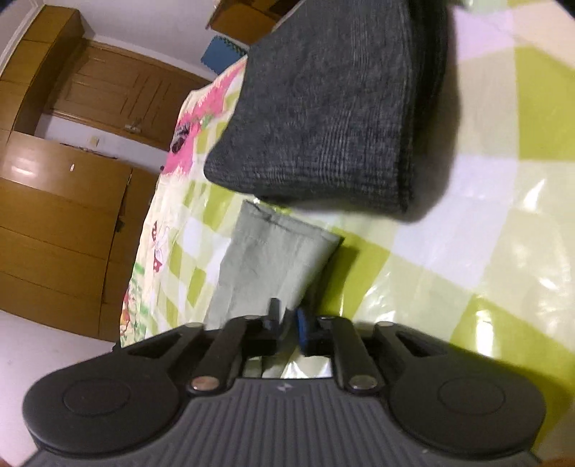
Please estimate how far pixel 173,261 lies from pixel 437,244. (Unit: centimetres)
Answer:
~42.6 cm
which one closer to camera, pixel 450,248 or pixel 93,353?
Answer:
pixel 450,248
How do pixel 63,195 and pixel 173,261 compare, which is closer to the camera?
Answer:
pixel 173,261
